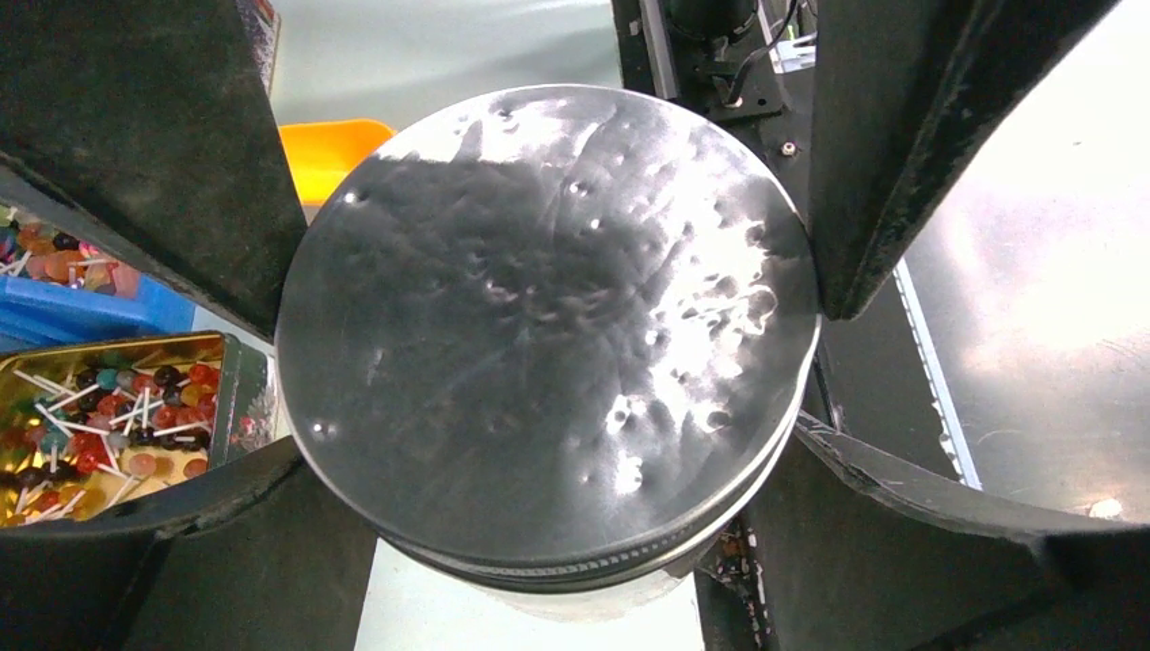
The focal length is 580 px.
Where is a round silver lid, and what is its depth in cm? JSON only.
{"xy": [548, 331], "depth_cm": 8.3}
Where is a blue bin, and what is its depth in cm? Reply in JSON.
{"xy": [53, 315], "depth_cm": 33.6}
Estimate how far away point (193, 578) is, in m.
0.063
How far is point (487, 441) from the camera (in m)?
0.077
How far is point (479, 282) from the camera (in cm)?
8.8
